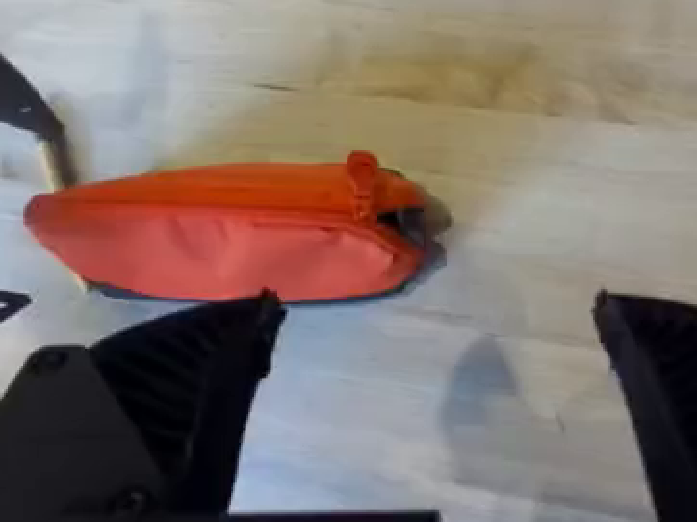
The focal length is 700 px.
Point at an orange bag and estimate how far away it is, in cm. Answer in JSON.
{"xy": [224, 230], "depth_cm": 37.0}
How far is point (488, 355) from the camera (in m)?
0.417
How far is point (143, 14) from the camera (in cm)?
50.9
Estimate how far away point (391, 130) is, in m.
0.455
